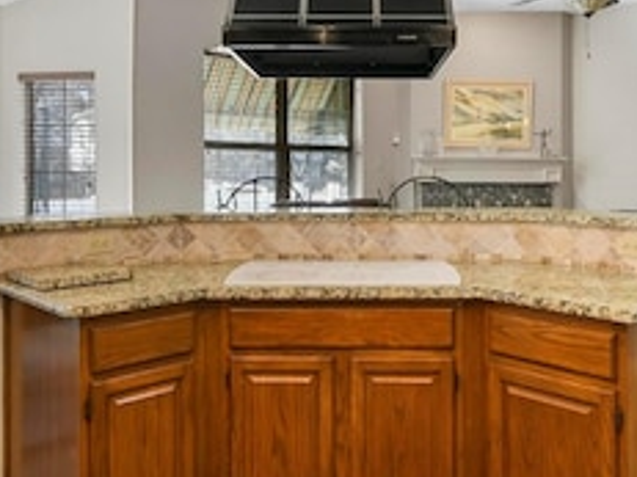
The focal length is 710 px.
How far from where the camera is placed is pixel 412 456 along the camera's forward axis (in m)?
2.31

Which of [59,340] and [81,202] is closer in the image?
[59,340]

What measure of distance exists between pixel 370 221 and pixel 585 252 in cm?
79

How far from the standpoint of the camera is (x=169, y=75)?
16.7 ft

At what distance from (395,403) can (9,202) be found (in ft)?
15.3

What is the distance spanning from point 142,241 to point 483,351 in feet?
4.24

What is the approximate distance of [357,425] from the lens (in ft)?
7.57

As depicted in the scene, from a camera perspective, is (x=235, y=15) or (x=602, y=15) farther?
(x=602, y=15)

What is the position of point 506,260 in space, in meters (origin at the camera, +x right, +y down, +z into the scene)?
(0.70, 0.07, 2.64)

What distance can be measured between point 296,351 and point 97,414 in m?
0.60

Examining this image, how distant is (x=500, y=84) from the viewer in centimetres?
666

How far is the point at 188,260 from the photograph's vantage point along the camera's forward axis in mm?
2729

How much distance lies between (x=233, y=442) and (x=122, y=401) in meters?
0.41

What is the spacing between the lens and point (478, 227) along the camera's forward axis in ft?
8.82

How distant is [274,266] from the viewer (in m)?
2.61

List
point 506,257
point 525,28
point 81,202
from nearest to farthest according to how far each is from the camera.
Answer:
point 506,257
point 81,202
point 525,28

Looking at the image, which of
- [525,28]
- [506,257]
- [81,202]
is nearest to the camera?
[506,257]

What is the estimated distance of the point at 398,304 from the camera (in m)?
2.25

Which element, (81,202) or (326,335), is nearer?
(326,335)

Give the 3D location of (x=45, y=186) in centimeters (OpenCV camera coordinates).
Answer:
(-218, -44, 579)

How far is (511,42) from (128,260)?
5.15 metres

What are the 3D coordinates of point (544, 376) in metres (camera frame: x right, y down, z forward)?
(0.66, 0.39, 2.08)

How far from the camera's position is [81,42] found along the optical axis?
209 inches
